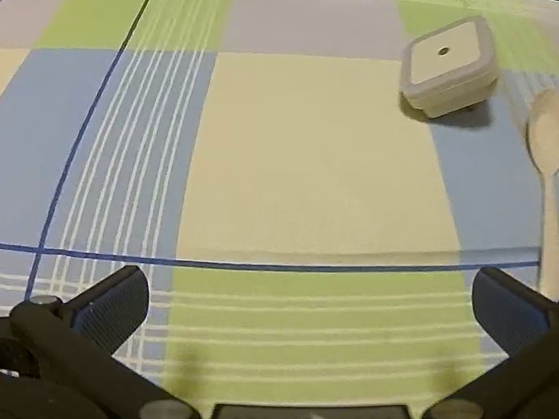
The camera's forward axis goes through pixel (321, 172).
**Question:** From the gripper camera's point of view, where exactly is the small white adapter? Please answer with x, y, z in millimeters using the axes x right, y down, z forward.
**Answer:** (84, -46, 296)

